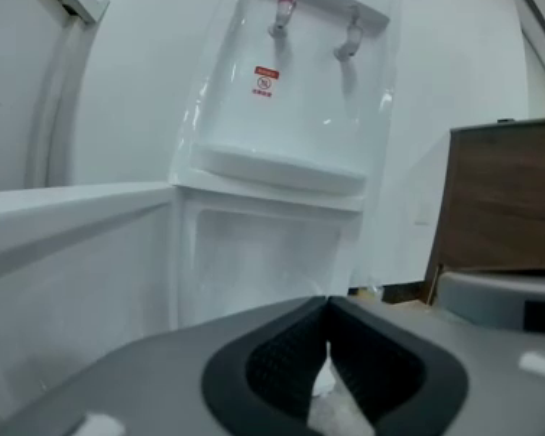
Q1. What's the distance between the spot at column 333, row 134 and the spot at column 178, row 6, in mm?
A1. roughly 554mm

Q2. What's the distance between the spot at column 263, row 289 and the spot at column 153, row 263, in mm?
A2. roughly 191mm

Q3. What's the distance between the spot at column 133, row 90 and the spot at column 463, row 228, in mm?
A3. roughly 1098mm

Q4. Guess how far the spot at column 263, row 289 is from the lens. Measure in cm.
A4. About 38.9cm.

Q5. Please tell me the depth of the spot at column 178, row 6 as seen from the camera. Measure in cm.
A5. 40.8cm, roughly.

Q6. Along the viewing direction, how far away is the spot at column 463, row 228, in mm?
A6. It's 605mm away.

